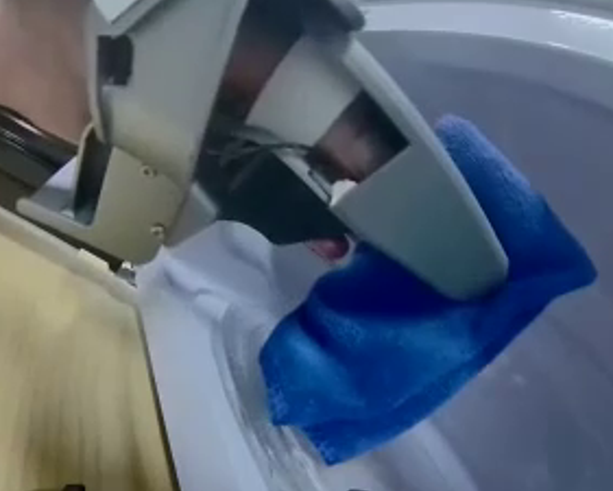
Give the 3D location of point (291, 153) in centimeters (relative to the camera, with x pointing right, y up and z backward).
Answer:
(-0.4, 3.0, -11.3)

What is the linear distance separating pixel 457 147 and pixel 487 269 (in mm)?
49

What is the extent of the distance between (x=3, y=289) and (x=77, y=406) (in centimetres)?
8.2

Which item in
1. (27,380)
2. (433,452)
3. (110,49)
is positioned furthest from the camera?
(433,452)

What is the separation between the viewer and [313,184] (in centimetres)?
11.5

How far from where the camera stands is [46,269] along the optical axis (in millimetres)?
166

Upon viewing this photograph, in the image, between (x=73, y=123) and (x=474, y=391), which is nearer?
(x=73, y=123)

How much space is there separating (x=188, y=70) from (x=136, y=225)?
66 millimetres

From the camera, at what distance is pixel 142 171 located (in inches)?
4.26

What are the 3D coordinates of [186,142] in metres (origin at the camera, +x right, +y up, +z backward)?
(-0.030, 0.028, -0.084)

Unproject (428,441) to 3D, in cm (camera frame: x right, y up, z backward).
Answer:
(12.6, -17.6, -28.4)

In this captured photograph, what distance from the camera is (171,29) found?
7.2cm

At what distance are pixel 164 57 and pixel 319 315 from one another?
0.382ft

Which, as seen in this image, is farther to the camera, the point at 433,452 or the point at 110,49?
the point at 433,452

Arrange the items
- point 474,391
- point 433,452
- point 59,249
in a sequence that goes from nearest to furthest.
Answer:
point 59,249 → point 433,452 → point 474,391

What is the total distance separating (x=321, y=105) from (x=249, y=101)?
0.072 ft

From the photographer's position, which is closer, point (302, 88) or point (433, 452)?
point (302, 88)

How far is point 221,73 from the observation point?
0.251 feet

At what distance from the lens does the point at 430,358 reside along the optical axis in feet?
0.475

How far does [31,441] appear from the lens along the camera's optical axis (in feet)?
0.248

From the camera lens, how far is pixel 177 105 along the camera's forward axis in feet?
0.263

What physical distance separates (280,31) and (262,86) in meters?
0.017

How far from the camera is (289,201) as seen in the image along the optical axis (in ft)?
0.453
